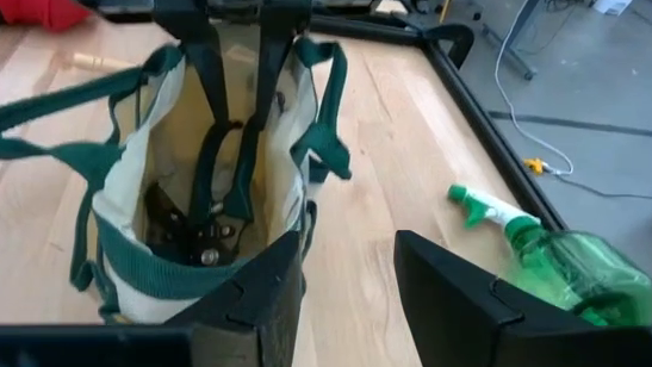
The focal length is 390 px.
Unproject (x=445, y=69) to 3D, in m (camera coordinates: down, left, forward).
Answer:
(-0.170, -0.177, 0.578)

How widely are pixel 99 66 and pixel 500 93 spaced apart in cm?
253.1

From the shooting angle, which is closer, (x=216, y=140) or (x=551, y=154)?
(x=216, y=140)

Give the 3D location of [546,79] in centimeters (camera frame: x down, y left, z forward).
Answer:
(-75.4, -159.0, 282.6)

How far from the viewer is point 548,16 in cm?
312.4

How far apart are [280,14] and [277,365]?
0.20m

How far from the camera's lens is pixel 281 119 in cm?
23.3

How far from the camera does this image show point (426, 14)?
118.97 inches

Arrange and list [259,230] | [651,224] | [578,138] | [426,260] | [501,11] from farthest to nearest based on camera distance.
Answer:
[501,11]
[578,138]
[651,224]
[259,230]
[426,260]

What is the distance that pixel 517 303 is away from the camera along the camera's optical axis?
0.216 feet

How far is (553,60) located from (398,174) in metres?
3.34

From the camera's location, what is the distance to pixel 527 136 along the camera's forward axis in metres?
2.20

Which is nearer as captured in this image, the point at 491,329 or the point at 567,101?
the point at 491,329

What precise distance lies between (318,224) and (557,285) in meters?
0.19

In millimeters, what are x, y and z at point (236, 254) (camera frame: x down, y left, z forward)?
(49, 62, 265)

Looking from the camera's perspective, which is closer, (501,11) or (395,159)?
(395,159)

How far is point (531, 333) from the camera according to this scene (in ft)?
0.18

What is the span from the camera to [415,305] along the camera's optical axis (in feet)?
0.30

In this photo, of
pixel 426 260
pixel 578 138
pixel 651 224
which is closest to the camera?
pixel 426 260

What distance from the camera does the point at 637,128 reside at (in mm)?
2622

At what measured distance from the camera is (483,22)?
10.555 ft

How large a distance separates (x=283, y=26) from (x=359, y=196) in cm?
19.3

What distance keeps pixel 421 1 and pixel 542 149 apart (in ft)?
5.68
